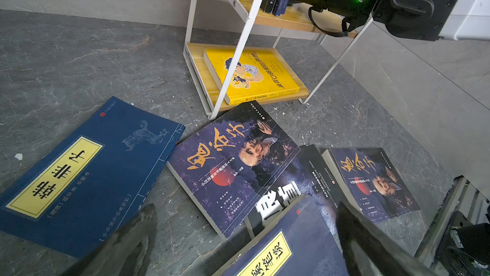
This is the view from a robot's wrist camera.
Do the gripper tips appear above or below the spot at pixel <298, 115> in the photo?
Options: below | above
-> below
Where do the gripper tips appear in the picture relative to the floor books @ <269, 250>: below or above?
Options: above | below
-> above
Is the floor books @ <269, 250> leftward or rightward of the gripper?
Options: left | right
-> right
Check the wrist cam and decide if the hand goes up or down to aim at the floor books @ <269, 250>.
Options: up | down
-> down
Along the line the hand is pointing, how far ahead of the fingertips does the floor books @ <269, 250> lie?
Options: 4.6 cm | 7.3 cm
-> 7.3 cm
